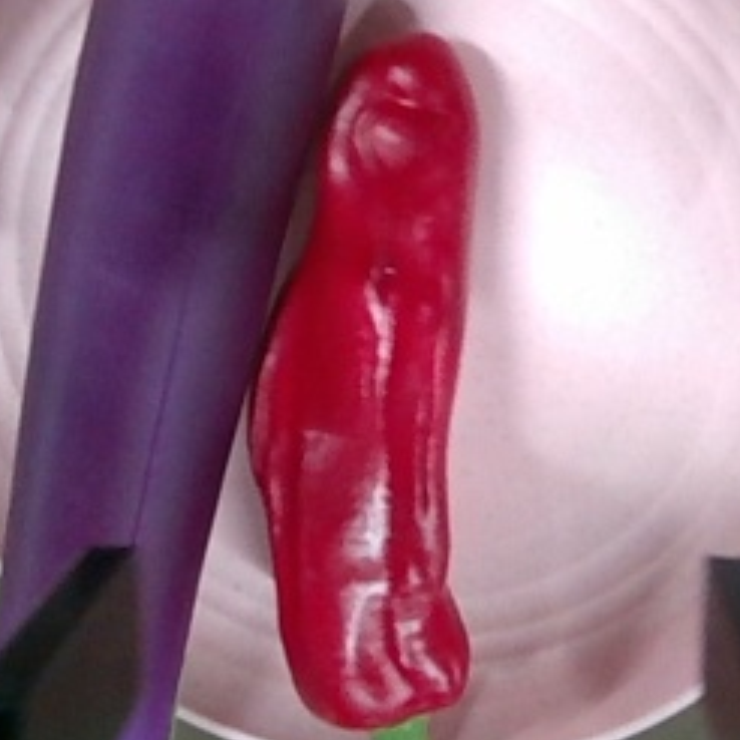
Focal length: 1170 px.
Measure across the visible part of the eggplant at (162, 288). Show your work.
Physical size ≈ 3.9 cm
Edge pixels: (42, 264), (266, 310)
Size in the image = √((266 - 42)² + (310 - 264)²) = 229 px
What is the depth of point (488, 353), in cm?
24.3
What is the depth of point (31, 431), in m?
0.206
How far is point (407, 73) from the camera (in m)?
0.203
